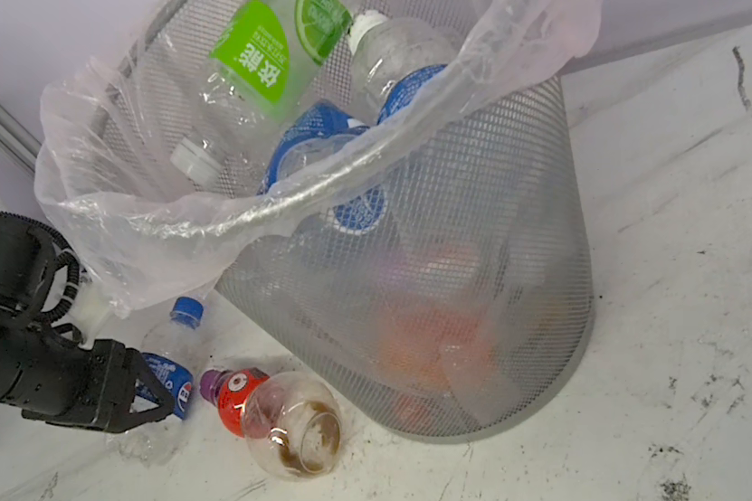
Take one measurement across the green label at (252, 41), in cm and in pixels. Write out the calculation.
Real span ~ 4.2 cm
Endpoints: (230, 25), (288, 67)
Span in the image = sqrt((288 - 230)**2 + (67 - 25)**2) = 72 px
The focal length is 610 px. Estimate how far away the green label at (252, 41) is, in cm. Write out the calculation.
Depth = focal length * real span / span in the image = 610 * 4.2 / 72 = 35.6 cm
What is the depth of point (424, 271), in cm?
28.8
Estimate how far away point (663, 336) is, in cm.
41.5
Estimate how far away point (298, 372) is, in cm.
56.2
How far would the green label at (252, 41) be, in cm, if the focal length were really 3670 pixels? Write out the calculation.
Depth = focal length * real span / span in the image = 3670 * 4.2 / 72 = 214.1 cm
